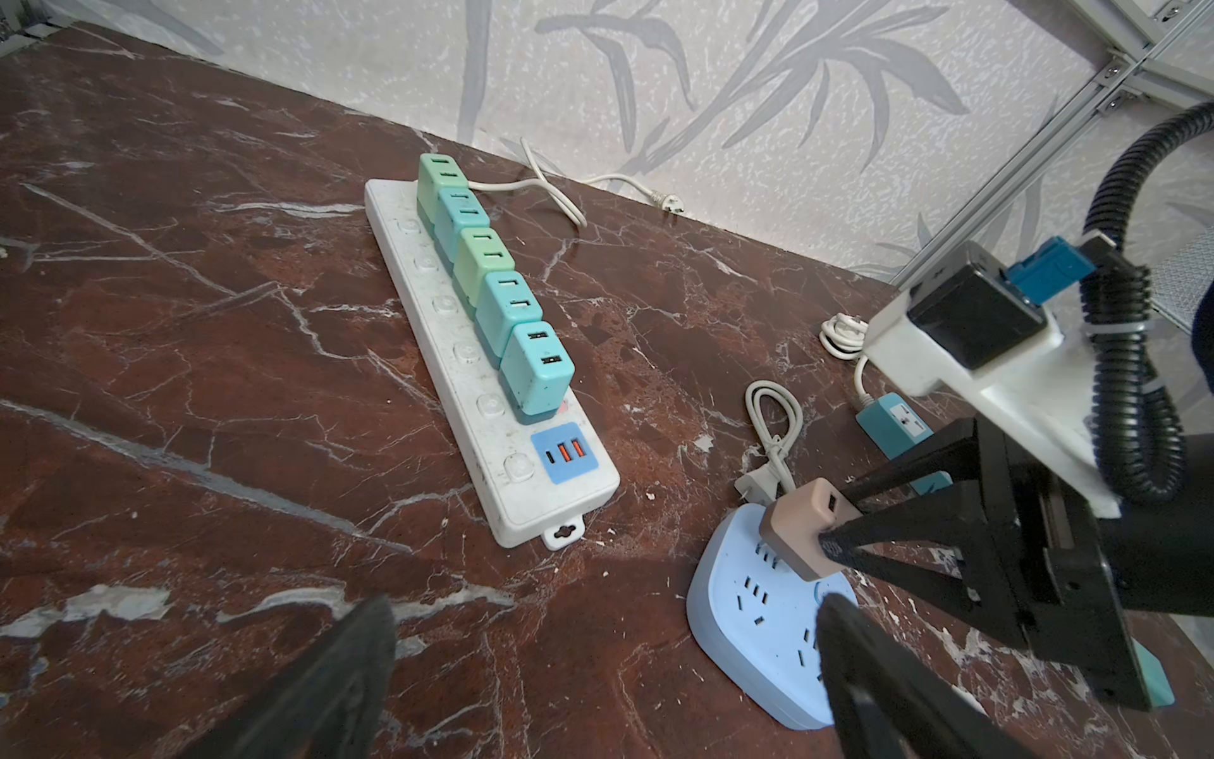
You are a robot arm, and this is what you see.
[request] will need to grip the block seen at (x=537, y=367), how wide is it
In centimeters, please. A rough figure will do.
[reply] About 4 centimeters, judging by the image.
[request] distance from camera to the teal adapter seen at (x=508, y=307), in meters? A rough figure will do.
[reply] The depth is 0.25 meters.
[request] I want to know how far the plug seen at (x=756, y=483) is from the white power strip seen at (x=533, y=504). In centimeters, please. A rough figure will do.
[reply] approx 18 centimeters
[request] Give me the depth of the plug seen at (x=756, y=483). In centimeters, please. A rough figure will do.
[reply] 33 centimeters from the camera.
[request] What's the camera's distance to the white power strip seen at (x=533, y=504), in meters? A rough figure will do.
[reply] About 0.23 meters from the camera.
